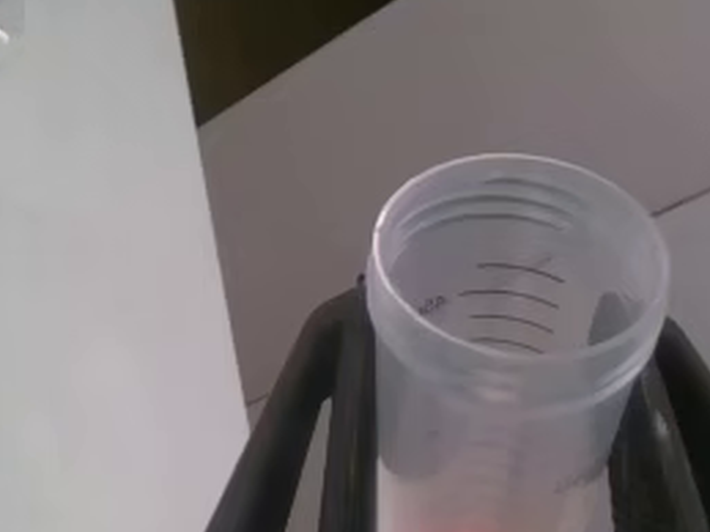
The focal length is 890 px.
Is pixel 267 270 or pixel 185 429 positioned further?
pixel 267 270

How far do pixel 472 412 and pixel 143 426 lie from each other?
29.3 cm

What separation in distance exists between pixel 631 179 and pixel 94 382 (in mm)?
891

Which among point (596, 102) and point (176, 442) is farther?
point (596, 102)

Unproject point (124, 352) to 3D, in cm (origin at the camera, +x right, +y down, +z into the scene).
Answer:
(-9.7, 3.8, 38.4)

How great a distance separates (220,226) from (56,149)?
0.958m

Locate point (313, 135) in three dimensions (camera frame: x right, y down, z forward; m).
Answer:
(-0.054, -0.178, 1.277)

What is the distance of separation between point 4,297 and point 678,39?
3.053ft

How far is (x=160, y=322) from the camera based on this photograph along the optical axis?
0.411 m

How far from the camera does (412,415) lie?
0.108m

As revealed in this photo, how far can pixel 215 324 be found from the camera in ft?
1.457

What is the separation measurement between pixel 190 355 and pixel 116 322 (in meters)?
0.043

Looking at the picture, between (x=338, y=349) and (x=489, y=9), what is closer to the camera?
(x=338, y=349)

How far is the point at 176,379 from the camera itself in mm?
403

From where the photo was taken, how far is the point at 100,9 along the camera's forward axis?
1.590ft

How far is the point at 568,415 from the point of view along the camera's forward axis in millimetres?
101

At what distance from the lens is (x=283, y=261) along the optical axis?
1.329m

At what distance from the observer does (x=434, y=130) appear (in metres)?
1.206

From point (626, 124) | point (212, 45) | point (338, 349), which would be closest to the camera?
point (338, 349)

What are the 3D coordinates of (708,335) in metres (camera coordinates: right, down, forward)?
(0.423, 0.083, 1.034)

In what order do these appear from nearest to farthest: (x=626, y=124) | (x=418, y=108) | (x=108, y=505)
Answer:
(x=108, y=505)
(x=626, y=124)
(x=418, y=108)

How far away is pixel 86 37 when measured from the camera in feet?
1.521

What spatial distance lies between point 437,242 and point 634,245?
0.026m
